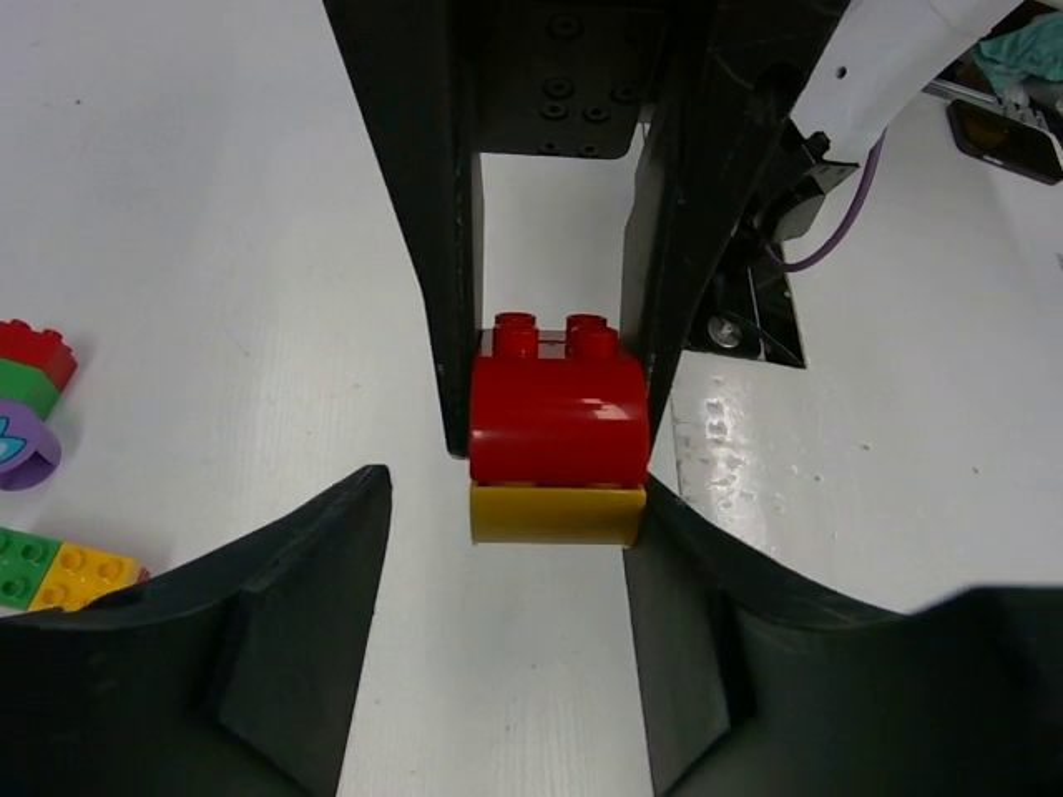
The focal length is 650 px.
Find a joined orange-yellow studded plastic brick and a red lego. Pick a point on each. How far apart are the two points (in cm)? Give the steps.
Joined orange-yellow studded plastic brick: at (507, 513), depth: about 11.7 cm
Red lego: at (558, 397), depth: about 11.8 cm
Difference in the image plane: about 2.3 cm
Depth difference = 11.8 - 11.7 = 0.1 cm
Straight-line distance = sqrt(difference in the image plane^2 + depth difference^2) = sqrt(2.3^2 + 0.1^2) = 2.3 cm
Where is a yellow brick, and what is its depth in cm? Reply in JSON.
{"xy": [83, 573], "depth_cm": 29.0}
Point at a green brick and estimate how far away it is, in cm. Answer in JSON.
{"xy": [27, 555], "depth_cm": 28.5}
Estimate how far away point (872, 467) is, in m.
0.508
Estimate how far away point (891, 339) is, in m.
0.570
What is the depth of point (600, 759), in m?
0.363
